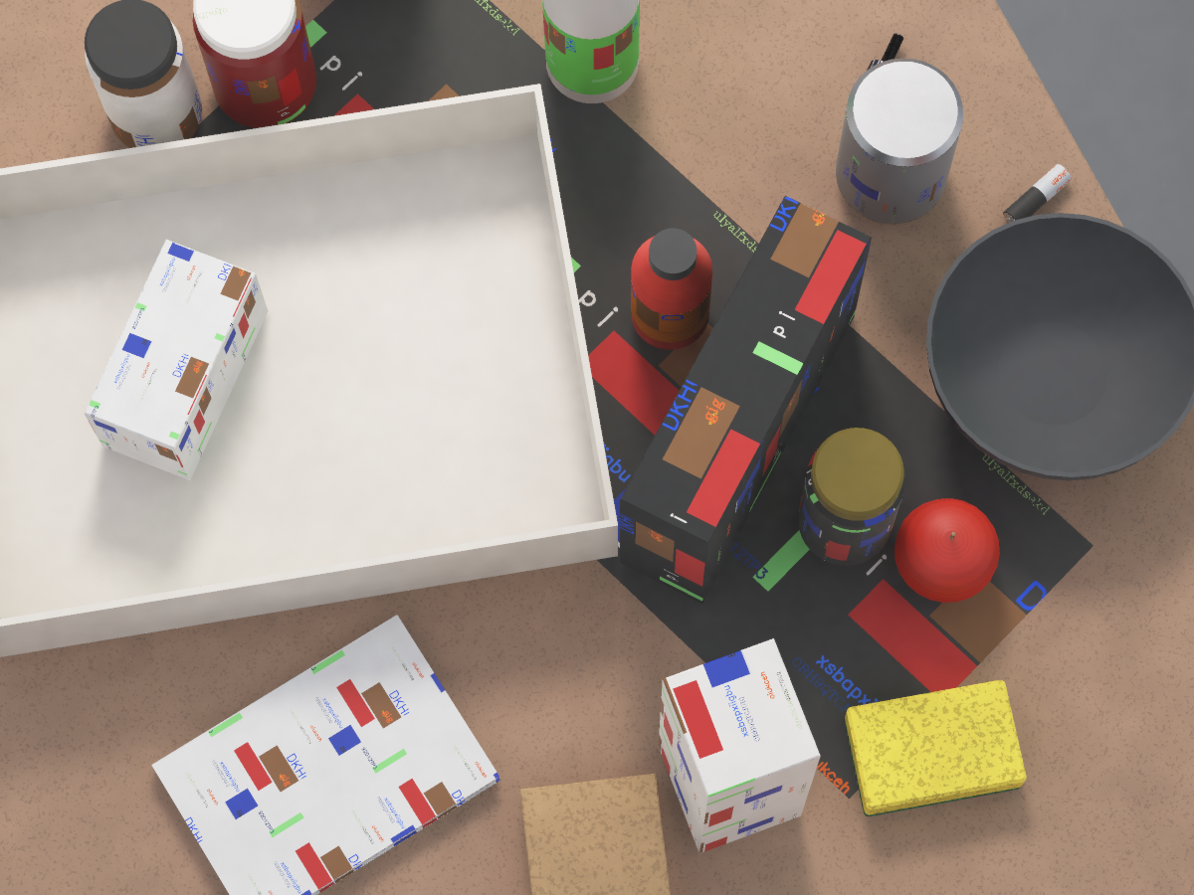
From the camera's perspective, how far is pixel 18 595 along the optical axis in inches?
77.41

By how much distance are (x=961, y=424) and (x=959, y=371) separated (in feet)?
0.230

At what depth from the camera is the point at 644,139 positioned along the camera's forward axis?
2056mm

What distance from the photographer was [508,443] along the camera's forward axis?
78.46 inches

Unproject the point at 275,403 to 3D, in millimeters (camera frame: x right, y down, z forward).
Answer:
(-210, -29, 2002)

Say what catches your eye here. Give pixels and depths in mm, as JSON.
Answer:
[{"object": "battery", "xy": [1038, 194], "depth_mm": 2028}, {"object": "bowl", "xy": [1063, 346], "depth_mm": 2008}]

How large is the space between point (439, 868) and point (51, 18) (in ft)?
2.097

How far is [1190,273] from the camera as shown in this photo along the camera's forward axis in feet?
9.163

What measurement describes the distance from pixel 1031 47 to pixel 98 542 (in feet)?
4.005

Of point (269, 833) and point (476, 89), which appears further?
point (476, 89)

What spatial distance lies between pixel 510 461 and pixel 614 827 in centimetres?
25.2

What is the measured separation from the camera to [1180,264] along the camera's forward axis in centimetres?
279.6

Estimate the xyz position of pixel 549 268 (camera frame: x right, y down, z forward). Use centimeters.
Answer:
(-3.1, -11.8, 202.7)

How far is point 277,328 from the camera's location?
2.016 m

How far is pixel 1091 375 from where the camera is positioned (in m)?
2.002

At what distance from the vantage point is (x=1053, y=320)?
2.013 meters
